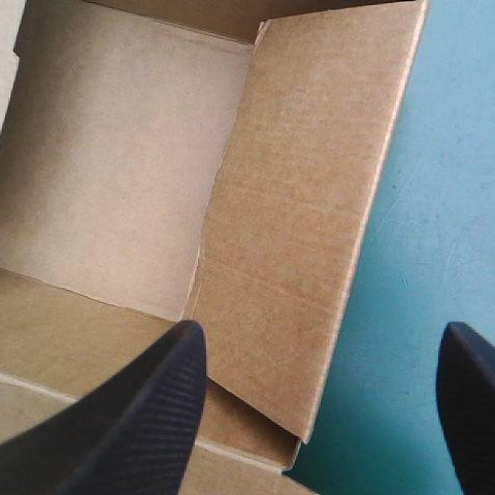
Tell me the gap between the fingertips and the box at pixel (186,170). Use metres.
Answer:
0.220
